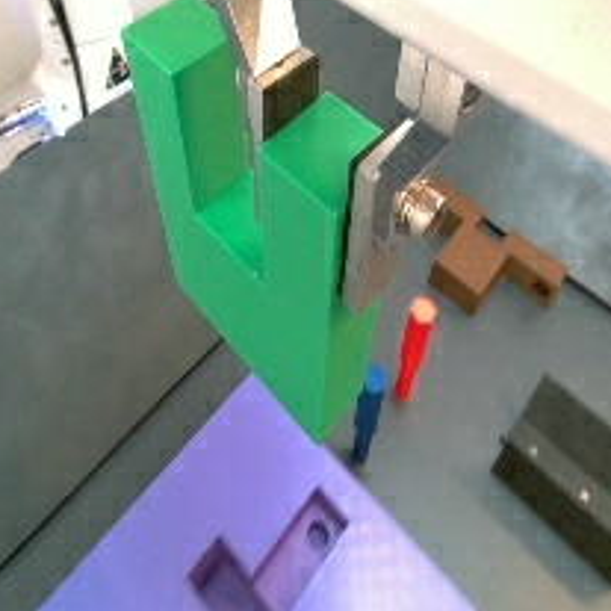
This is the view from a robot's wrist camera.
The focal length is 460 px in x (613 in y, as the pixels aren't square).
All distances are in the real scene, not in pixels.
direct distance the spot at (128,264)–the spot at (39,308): 8.2 centimetres.
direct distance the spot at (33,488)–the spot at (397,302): 39.2 centimetres.
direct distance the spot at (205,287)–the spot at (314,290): 8.8 centimetres.
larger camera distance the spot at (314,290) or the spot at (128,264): The spot at (128,264).
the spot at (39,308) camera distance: 39.0 centimetres.
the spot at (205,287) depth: 22.6 centimetres.
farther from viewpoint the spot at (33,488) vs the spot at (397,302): The spot at (397,302).
